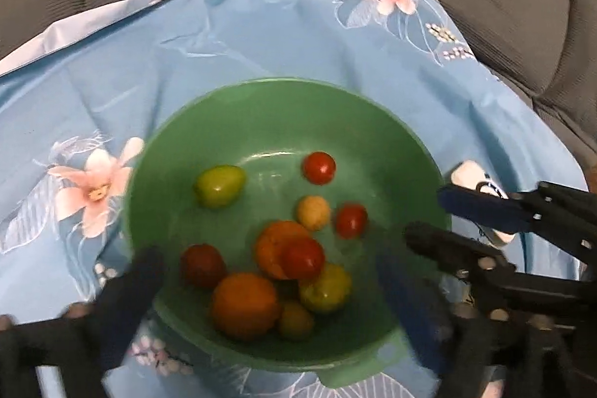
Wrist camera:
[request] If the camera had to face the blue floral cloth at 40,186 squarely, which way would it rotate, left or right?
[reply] Left.
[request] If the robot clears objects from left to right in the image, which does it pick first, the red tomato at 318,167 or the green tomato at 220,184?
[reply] The green tomato.
